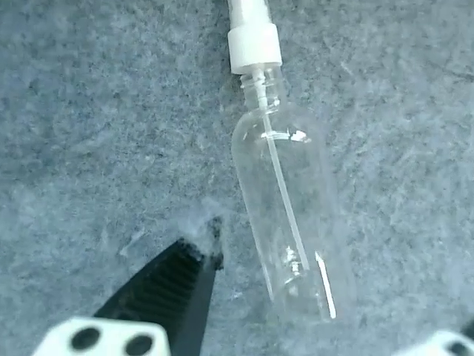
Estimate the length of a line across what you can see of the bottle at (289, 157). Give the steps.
Real size ≈ 4.7 cm
Edge pixels: (236, 170), (324, 150)
Size in pixels = √((324 - 236)² + (170 - 150)²) = 90 px
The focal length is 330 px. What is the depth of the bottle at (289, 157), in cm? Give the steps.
Depth = focal length × real size / size in pixels = 330 × 4.7 / 90 = 17.2 cm
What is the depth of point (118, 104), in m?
0.15
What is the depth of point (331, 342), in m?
0.20
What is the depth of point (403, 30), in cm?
16.6
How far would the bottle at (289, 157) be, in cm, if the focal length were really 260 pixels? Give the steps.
Depth = focal length × real size / size in pixels = 260 × 4.7 / 90 = 13.6 cm
